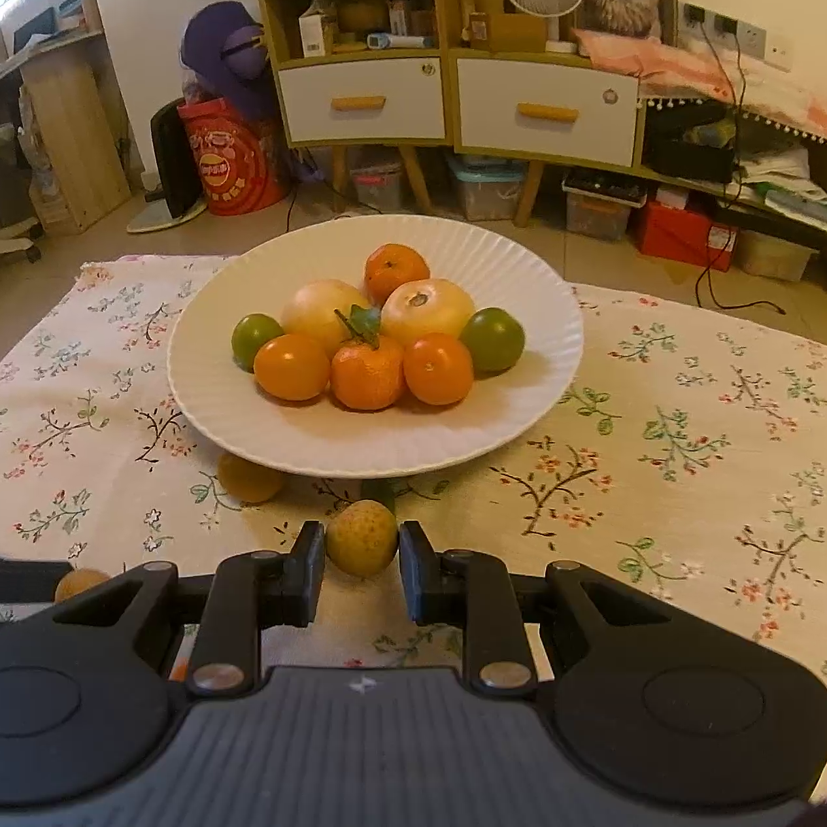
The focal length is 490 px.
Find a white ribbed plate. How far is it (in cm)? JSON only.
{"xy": [319, 438], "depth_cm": 20.3}
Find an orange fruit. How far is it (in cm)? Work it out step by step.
Pixel: (438, 368)
Endpoints: (431, 333), (444, 404)
Size in pixels = sqrt((444 - 431)^2 + (404 - 333)^2) = 72 px
Actual size ≈ 3.1 cm
Depth = focal length * actual size / size in pixels = 490 * 3.1 / 72 = 21.1 cm
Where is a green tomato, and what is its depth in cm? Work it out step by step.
Pixel: (493, 338)
Endpoints: (480, 311), (508, 368)
Size in pixels = sqrt((508 - 480)^2 + (368 - 311)^2) = 64 px
Actual size ≈ 2.9 cm
Depth = focal length * actual size / size in pixels = 490 * 2.9 / 64 = 22.2 cm
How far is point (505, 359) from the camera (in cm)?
21.4
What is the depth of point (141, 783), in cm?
3.4
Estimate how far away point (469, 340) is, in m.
0.217
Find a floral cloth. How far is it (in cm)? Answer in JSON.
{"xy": [711, 456], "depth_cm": 19.4}
